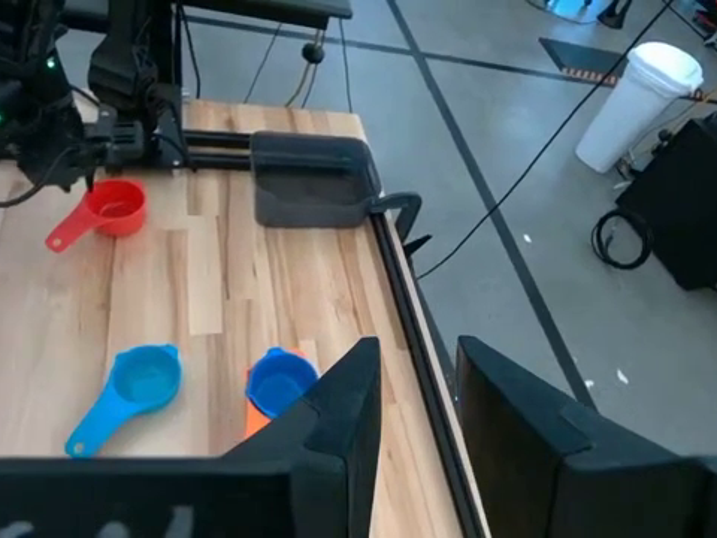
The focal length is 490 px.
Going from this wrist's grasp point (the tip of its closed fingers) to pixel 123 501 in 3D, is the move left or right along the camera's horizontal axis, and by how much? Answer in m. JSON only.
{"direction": "left", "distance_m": 0.032}

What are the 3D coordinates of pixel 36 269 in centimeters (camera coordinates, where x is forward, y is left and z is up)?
(62.6, 40.9, -0.1)

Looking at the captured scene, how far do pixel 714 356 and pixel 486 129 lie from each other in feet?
5.272

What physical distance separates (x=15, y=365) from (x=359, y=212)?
495mm

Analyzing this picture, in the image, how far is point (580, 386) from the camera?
1791mm

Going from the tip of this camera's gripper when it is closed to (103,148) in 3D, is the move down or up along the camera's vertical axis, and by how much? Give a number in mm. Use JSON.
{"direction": "up", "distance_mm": 165}

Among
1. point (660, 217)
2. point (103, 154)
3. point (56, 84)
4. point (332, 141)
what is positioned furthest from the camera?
point (660, 217)

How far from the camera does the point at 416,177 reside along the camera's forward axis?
7.608ft

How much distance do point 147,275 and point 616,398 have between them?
1772 millimetres

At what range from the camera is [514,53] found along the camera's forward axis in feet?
11.323

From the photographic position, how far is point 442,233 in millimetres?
2123

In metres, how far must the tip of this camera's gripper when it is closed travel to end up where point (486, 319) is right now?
1.845

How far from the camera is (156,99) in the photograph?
723 mm

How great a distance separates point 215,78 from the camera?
2422mm

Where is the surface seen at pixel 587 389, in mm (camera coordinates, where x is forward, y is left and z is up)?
(1789, -870, -456)

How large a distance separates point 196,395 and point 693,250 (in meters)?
2.416

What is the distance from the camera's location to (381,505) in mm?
556

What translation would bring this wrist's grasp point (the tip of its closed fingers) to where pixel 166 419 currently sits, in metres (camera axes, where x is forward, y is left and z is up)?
(0.448, 0.233, -0.152)

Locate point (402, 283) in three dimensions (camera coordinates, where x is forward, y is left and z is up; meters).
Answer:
(0.751, -0.069, -0.022)

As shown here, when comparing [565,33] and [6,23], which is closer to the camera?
[6,23]

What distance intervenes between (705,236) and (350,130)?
2008mm

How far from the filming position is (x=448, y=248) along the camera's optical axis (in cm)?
207.1

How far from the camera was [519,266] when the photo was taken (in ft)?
6.914

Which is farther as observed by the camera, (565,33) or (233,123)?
(565,33)

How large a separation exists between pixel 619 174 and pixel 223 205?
273.8 cm

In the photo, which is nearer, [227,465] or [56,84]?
[227,465]

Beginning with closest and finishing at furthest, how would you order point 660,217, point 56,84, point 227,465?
point 227,465
point 56,84
point 660,217
